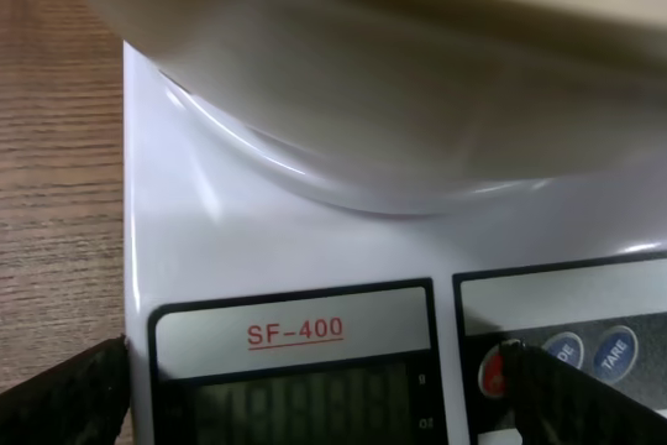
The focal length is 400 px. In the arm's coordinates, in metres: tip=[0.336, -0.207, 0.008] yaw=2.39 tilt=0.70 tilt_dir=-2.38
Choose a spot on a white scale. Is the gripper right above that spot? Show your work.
White scale: at (306, 304)
Going straight down, the gripper lands at: (324, 365)
Error right in the picture ~ -0.004 m
Error up in the picture ~ 0.014 m
Picture right, in the arm's axes = (cos(yaw), sin(yaw)) = (cos(2.39), sin(2.39)) = (-0.731, 0.683)
Picture up, in the arm's axes = (-sin(yaw), cos(yaw)) = (-0.683, -0.731)
Move = error right * picture right + error up * picture up = -0.004 * (-0.731, 0.683) + 0.014 * (-0.683, -0.731) = (-0.007, -0.013) m
Goal = tip + move = (0.336, -0.207) + (-0.007, -0.013) = (0.329, -0.220) m
Length of the move = sqrt((-0.007)**2 + (-0.013)**2) = 0.015 m
Lined up (within 0.02 m)? 0.015 < 0.02, so yes
